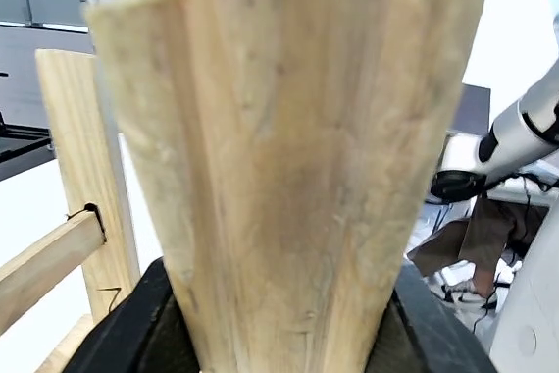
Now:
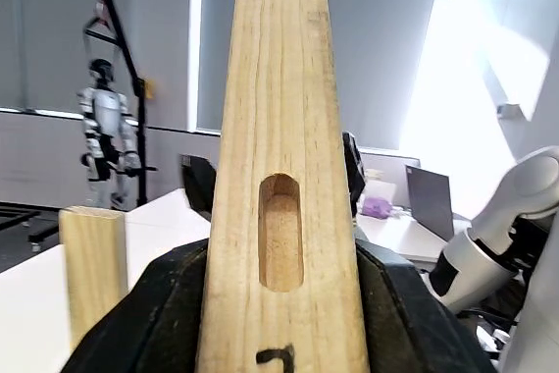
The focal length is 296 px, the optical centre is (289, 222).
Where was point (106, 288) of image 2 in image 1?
[93, 141]
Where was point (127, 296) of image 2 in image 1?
on the gripper
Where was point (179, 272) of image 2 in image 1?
on the gripper
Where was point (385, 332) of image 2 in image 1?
on the gripper
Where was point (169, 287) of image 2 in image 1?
on the gripper
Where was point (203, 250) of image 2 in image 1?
on the gripper
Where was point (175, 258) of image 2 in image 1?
on the gripper
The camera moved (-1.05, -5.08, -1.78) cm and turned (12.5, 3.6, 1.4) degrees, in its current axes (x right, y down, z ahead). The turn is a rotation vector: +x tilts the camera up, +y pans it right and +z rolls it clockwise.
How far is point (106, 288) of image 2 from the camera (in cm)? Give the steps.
In image 1: (93, 141)
Lens distortion: small
With the camera's turn undone = (93, 141) rotated by (-12.5, -3.6, -1.4) degrees = (71, 210)
Shift in y = 210 − 288 = -78 px
Pixels from centre = 210 − 222 = -12 px
Depth = (focal length × move down − pixels from centre × move ahead) / shift = (296 × (-5.08) − (-12) × (-1.78)) / (-78) = (-1503.68 − 21.36) / (-78) = -1525.04 / (-78) = 19.6 cm
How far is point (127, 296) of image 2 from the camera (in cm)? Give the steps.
In image 1: it moves with the camera, so can't triangulate
Estimated depth ≈ 6.1 cm
